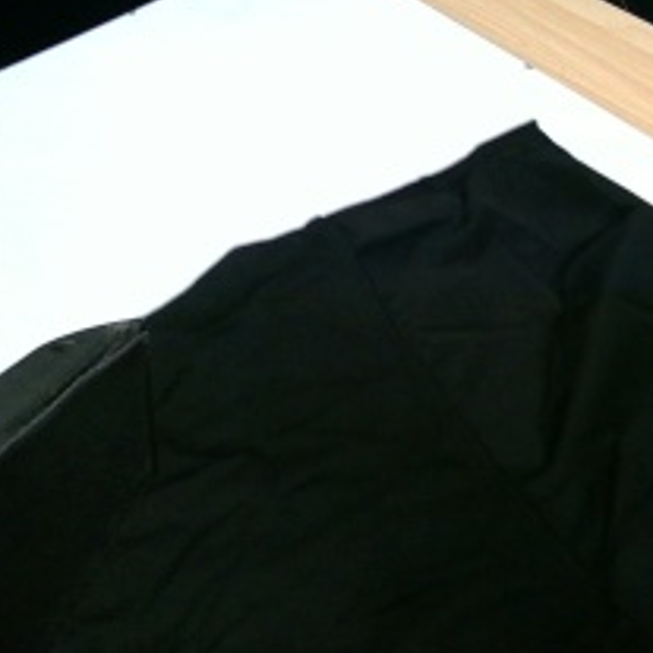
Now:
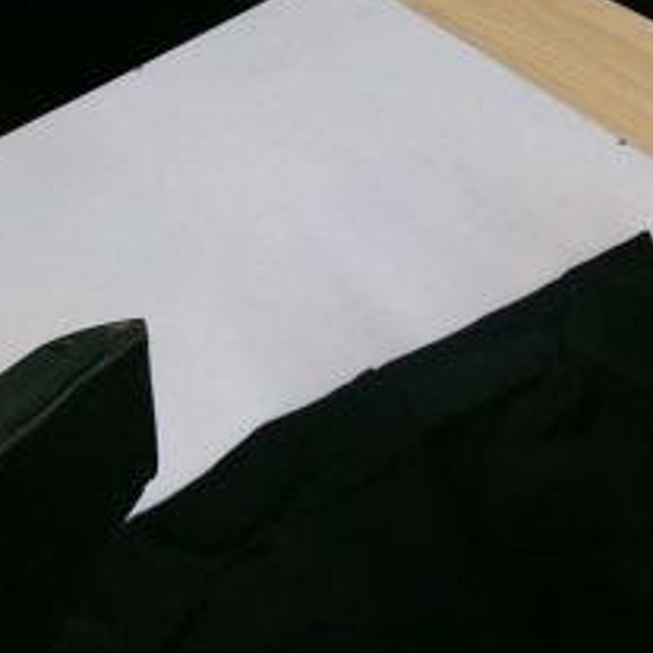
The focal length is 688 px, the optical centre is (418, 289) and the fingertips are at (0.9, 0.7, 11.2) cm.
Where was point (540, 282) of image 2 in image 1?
[454, 159]
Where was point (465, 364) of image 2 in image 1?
[391, 210]
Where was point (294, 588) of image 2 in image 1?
[256, 353]
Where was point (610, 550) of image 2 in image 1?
[490, 330]
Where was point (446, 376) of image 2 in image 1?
[375, 217]
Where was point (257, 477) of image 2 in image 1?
[228, 282]
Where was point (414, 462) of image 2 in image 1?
[348, 270]
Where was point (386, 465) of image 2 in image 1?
[326, 272]
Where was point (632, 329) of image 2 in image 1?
[518, 186]
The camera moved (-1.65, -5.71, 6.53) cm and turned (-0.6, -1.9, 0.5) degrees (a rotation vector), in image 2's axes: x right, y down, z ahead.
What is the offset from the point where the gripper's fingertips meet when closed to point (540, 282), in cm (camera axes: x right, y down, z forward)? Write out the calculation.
In image 1: (454, 159)
Lens distortion: small
Corrected for the turn = (454, 159) rotated by (0.6, 1.9, -0.5) degrees = (476, 151)
Disparity in y = 151 - 282 = -131 px
Pixels from centre = 151 - 289 = -138 px
Depth = (focal length * move down - pixels from centre * move ahead) / disparity = (688 * (-5.71) - (-138) * 6.53) / (-131) = (-3928.48 - (-901.14)) / (-131) = -3027.34 / (-131) = 23.1 cm
Right of the camera = (x - centre x) * depth / focal length = (540 - 418) * 23.1 / 688 = 4.1 cm
Down from the camera = (y - centre y) * depth / focal length = (282 - 289) * 23.1 / 688 = -0.2 cm
From the fingertips = (right, down, depth) - fingertips = (4.1, -0.2, 23.1) - (0.9, 0.7, 11.2) = (3.2, -0.9, 11.9) cm
Between the fingers? no
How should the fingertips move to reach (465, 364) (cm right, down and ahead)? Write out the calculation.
In image 1: (391, 210)
Lens distortion: small
Corrected for the turn = (391, 210) rotated by (0.6, 1.9, -0.5) degrees = (413, 203)
Disparity in y = 203 - 364 = -161 px
Pixels from centre = 203 - 289 = -86 px
Depth = (focal length * move down - pixels from centre * move ahead) / disparity = (688 * (-5.71) - (-86) * 6.53) / (-161) = (-3928.48 - (-561.58)) / (-161) = -3366.9 / (-161) = 20.9 cm
Right of the camera = (x - centre x) * depth / focal length = (465 - 418) * 20.9 / 688 = 1.4 cm
Down from the camera = (y - centre y) * depth / focal length = (364 - 289) * 20.9 / 688 = 2.3 cm
From the fingertips = (right, down, depth) - fingertips = (1.4, 2.3, 20.9) - (0.9, 0.7, 11.2) = (0.5, 1.6, 9.7) cm
Between the fingers? no
